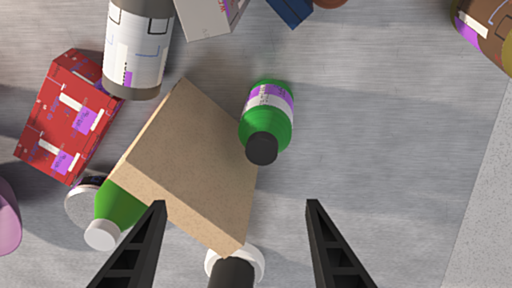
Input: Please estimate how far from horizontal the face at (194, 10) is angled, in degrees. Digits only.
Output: 0
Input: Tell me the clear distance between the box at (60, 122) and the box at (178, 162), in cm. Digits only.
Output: 4.4
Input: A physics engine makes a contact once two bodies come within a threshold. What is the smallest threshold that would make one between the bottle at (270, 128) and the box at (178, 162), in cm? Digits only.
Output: 2.2
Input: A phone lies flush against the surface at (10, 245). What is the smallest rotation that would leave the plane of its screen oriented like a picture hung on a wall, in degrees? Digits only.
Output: 35
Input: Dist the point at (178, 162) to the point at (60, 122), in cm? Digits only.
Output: 18.9
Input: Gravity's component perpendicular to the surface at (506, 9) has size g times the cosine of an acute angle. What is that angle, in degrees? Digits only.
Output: 90
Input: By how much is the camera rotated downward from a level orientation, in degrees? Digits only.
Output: 57
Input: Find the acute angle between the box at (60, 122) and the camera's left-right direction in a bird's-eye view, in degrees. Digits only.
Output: 54
